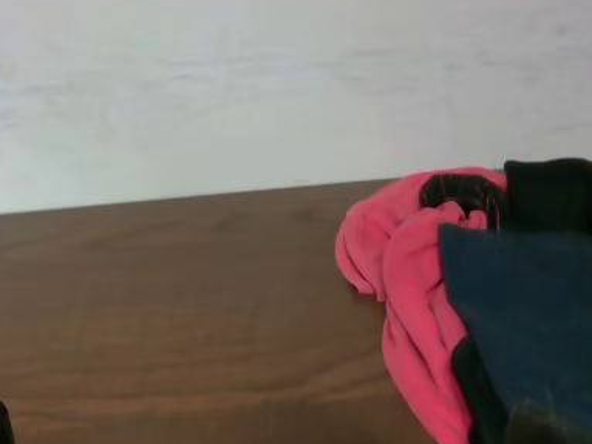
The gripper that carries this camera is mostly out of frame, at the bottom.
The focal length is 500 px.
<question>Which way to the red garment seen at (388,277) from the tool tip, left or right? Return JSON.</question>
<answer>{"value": "right"}</answer>
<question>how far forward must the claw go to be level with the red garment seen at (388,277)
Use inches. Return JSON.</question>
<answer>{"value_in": 11.0}</answer>
